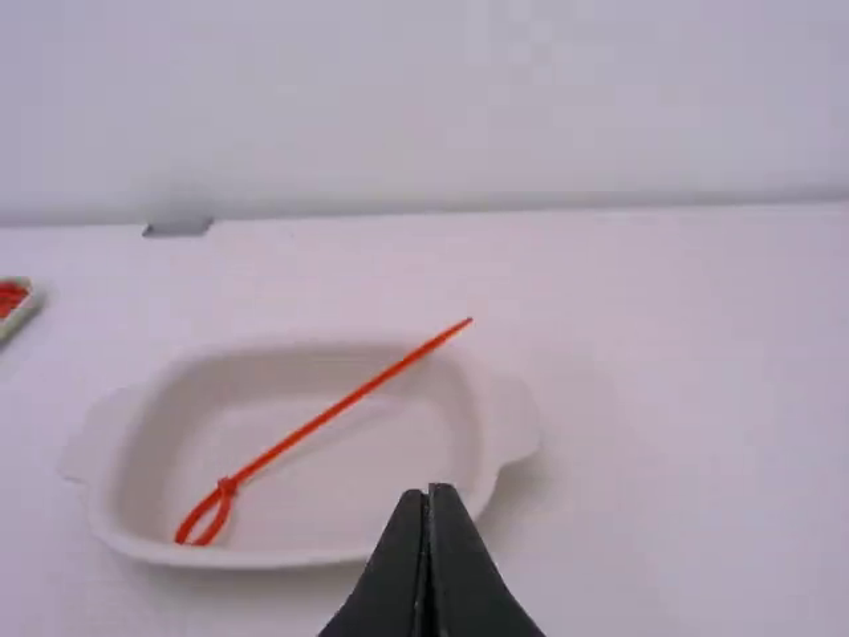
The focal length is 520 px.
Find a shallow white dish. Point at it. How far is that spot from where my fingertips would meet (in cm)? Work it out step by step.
Where the fingertips would meet: pixel (429, 515), depth ≈ 9.5 cm
Shallow white dish: pixel (154, 447), depth ≈ 28.5 cm
Forward = object depth − fingertip depth = 28.5 − 9.5 = 19.0 cm
Right of the fingertips ≈ -15.0 cm
Down from the fingertips ≈ 3.3 cm
Total distance = √(forward² + right² + down²) = √(19.0² + (-15.0)² + 3.3²) = 24.4 cm
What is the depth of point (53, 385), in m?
0.36
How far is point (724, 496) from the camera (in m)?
0.28
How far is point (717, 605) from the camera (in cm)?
23.7
